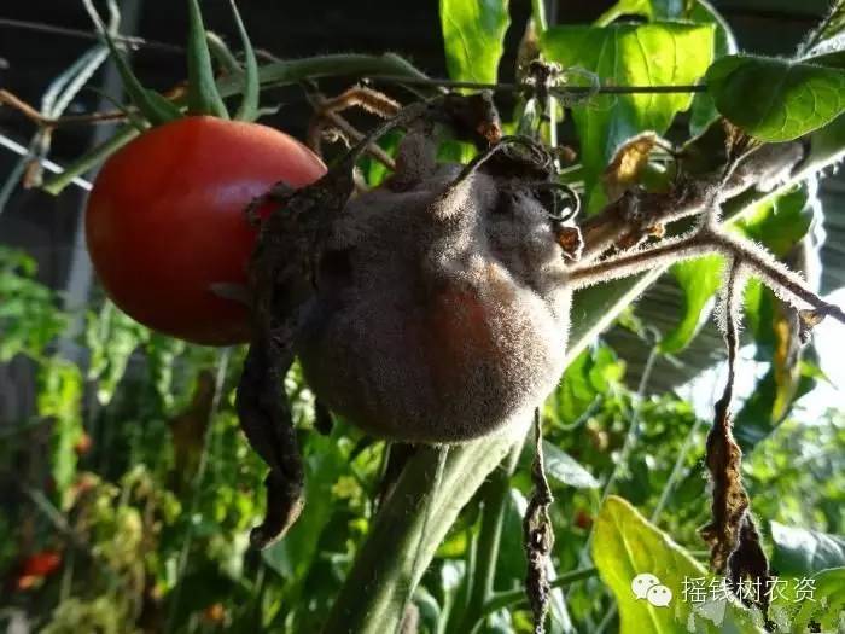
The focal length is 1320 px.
**Question:** Pick the nearer of the green leaf at (x=628, y=69) and the red tomato at (x=187, y=221).
(1) the green leaf (2) the red tomato
**Answer:** (2)

**Question:** Can you tell how far point (x=250, y=155) is from the camera?
(1) 79 cm (2) 21 cm (3) 51 cm (4) 32 cm
**Answer:** (4)

**Question:** Where along the depth axis is point (x=197, y=137), counting from the camera?
(1) 68 cm (2) 16 cm (3) 33 cm
**Answer:** (3)

**Question:** What's the depth to point (x=454, y=244)?
(1) 9 cm (2) 16 cm (3) 51 cm (4) 29 cm
**Answer:** (4)

**Question:** What's the camera's distance to point (x=485, y=268)?
(1) 29 cm (2) 43 cm
**Answer:** (1)

**Question:** Compute the norm of the vector from point (x=197, y=137) to the red tomato at (x=187, y=221).
(1) 4 cm (2) 2 cm
**Answer:** (2)

**Question:** Give an estimate of the distance between the green leaf at (x=628, y=69) and point (x=454, y=244).
(1) 11 cm (2) 17 cm
**Answer:** (2)

